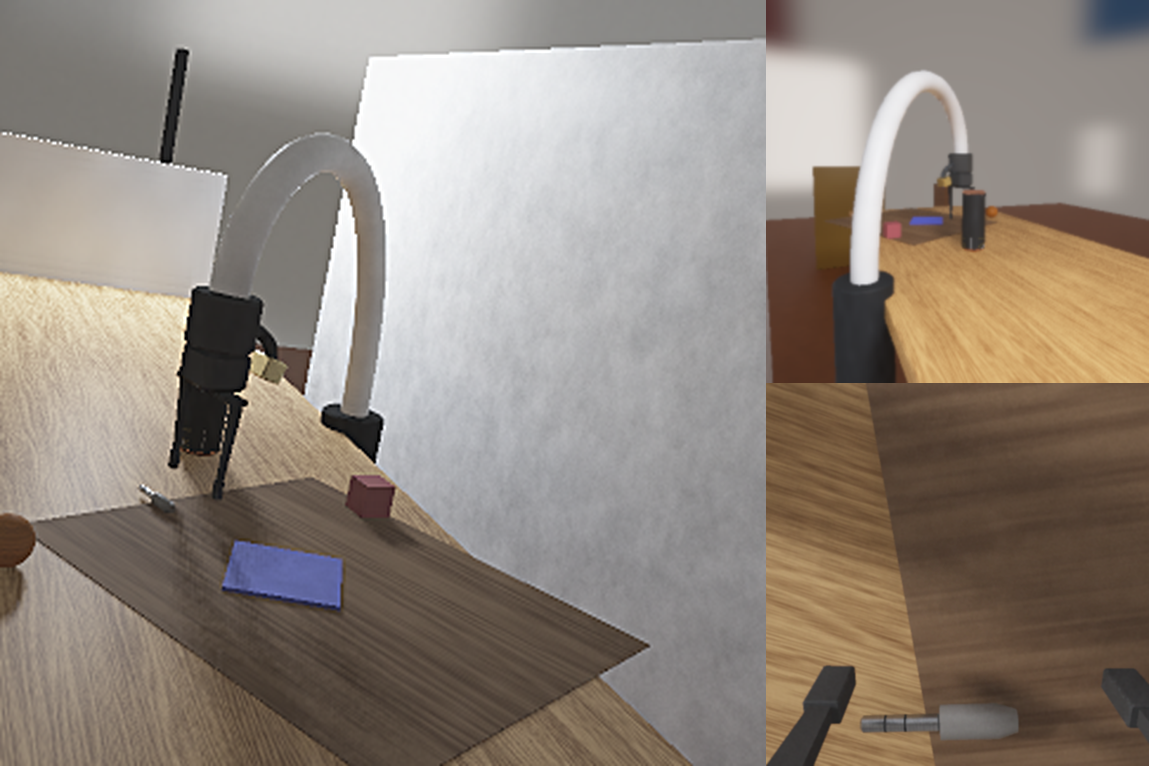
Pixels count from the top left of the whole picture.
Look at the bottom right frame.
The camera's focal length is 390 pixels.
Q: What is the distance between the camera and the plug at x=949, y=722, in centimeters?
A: 14.1 cm
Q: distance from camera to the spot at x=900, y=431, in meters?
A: 0.121 m
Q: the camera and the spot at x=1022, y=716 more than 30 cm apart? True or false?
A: false
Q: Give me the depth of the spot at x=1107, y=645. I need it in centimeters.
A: 14.5 cm
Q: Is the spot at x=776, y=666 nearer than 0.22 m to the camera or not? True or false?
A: true
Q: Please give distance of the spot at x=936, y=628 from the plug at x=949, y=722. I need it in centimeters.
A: 3.4 cm
